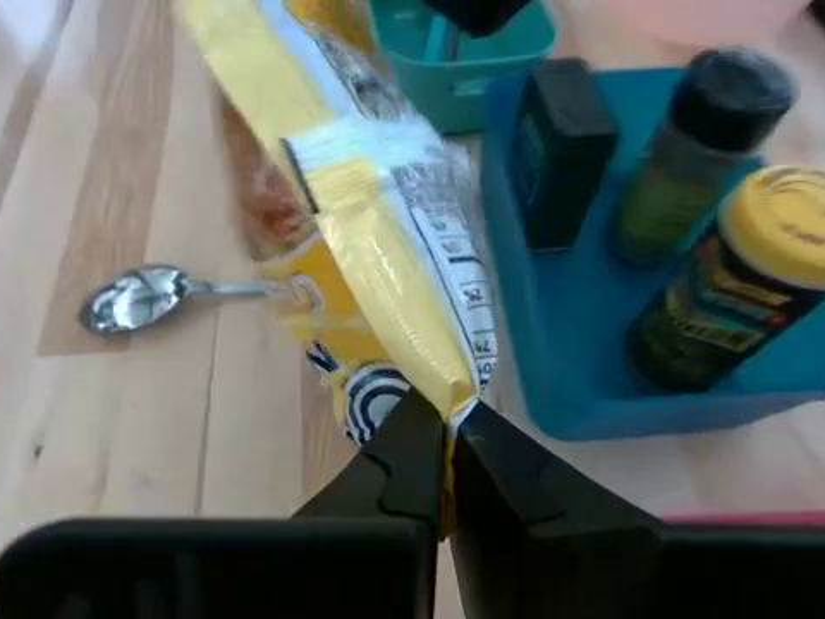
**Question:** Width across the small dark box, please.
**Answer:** 3.8 centimetres

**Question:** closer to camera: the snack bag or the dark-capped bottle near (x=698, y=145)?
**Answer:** the snack bag

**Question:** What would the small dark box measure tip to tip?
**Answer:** 9.3 centimetres

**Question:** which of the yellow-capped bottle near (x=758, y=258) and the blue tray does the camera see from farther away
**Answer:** the blue tray

